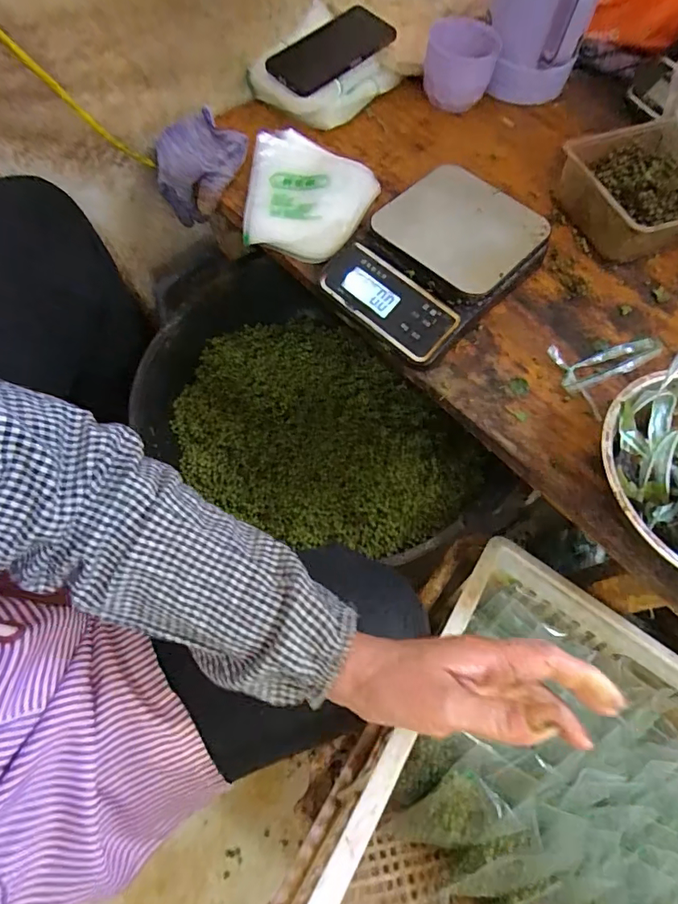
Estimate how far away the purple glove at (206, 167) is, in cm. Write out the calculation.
Edge pixels: (241, 132), (181, 223)
Physical size: about 13.7 cm
Size in the image = sqrt((241 - 181)^2 + (223 - 132)^2) = 109 px
Focal length: about 480 px
Depth = focal length * physical size / size in the image = 480 * 13.7 / 109 = 60.3 cm
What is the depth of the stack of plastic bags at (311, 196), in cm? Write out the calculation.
Edge pixels: (253, 154), (380, 192)
Physical size: about 15.0 cm
Size in the image = sqrt((380 - 253)^2 + (192 - 154)^2) = 133 px
Depth = focal length * physical size / size in the image = 480 * 15.0 / 133 = 54.1 cm
